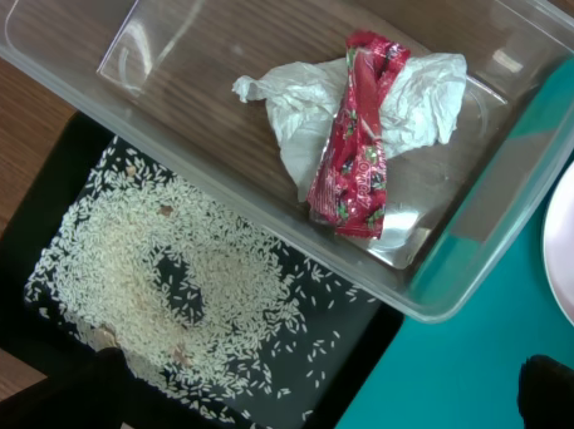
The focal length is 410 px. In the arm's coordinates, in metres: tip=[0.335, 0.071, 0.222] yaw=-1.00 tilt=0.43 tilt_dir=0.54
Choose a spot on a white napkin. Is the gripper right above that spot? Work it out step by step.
White napkin: pixel (302, 88)
Spot straight below the gripper: (321, 263)
Error right in the image ~ -0.014 m
Error up in the image ~ 0.118 m
Image right, in the arm's axes = (cos(yaw), sin(yaw)) = (cos(-1.00), sin(-1.00)) = (0.540, -0.841)
Image up, in the arm's axes = (-sin(yaw), cos(yaw)) = (0.841, 0.540)
Move = error right * image right + error up * image up = -0.014 * (0.540, -0.841) + 0.118 * (0.841, 0.540) = (0.092, 0.075) m
New position = tip + move = (0.335, 0.071) + (0.092, 0.075) = (0.427, 0.146) m
Length of the move = sqrt(0.092**2 + 0.075**2) = 0.119 m
Lined up (within 0.02 m)? 0.119 >= 0.02, so no
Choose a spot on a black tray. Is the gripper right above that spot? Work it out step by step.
Black tray: pixel (8, 324)
Spot straight below the gripper: (321, 263)
Error right in the image ~ -0.238 m
Error up in the image ~ -0.049 m
Image right, in the arm's axes = (cos(yaw), sin(yaw)) = (cos(-1.00), sin(-1.00)) = (0.540, -0.841)
Image up, in the arm's axes = (-sin(yaw), cos(yaw)) = (0.841, 0.540)
Move = error right * image right + error up * image up = -0.238 * (0.540, -0.841) + (-0.049) * (0.841, 0.540) = (-0.170, 0.174) m
New position = tip + move = (0.335, 0.071) + (-0.170, 0.174) = (0.165, 0.245) m
Length of the move = sqrt((-0.170)**2 + 0.174**2) = 0.243 m
Lined up (within 0.02 m)? 0.243 >= 0.02, so no
